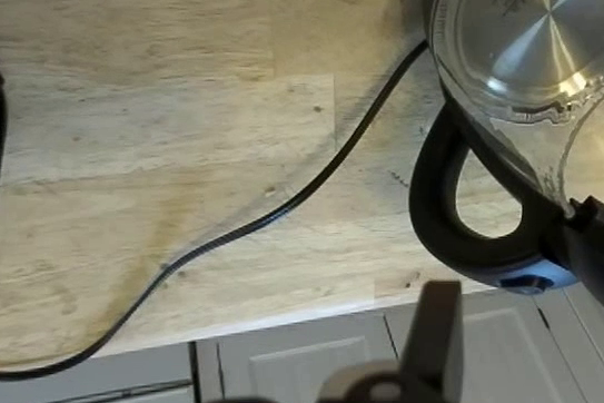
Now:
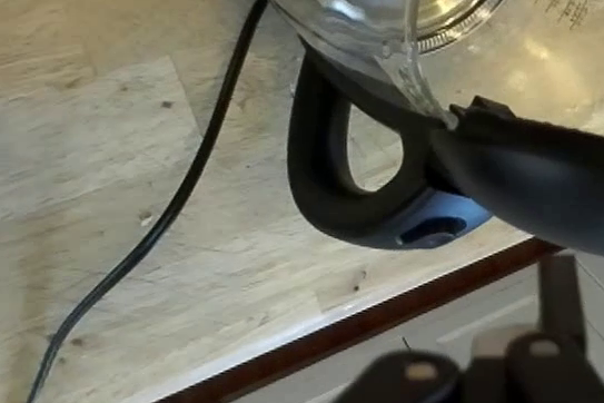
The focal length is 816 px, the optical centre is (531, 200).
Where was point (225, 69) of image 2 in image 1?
[373, 95]
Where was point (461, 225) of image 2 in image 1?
[549, 284]
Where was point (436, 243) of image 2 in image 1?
[524, 290]
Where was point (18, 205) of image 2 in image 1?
[180, 158]
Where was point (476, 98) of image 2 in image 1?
[592, 198]
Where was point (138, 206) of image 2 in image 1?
[267, 180]
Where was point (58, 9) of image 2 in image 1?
[266, 21]
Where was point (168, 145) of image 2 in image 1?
[306, 139]
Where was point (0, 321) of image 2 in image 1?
[131, 243]
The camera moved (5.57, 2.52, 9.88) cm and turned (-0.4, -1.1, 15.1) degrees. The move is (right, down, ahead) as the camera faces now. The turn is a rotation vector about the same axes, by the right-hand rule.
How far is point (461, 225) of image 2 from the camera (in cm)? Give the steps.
Same point in image 1: (549, 284)
Lens distortion: small
Without the rotation = (549, 284) rotated by (0.4, 1.1, -15.1) degrees = (585, 269)
Parallax in x = 585 - 461 = 124 px
Pixels from centre = 585 - 531 = 54 px
Depth = (focal length * move right - pixels from centre * move ahead) / parallax = (816 * 5.57 - 54 * 9.88) / 124 = (4545.12 - 533.52) / 124 = 4011.6 / 124 = 32.4 cm
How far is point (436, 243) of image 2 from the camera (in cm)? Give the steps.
Same point in image 1: (524, 290)
Lens distortion: small
Without the rotation = (524, 290) rotated by (0.4, 1.1, -15.1) degrees = (562, 281)
Parallax in x = 562 - 436 = 126 px
Pixels from centre = 562 - 531 = 31 px
Depth = (focal length * move right - pixels from centre * move ahead) / parallax = (816 * 5.57 - 31 * 9.88) / 126 = (4545.12 - 306.28) / 126 = 4238.84 / 126 = 33.6 cm
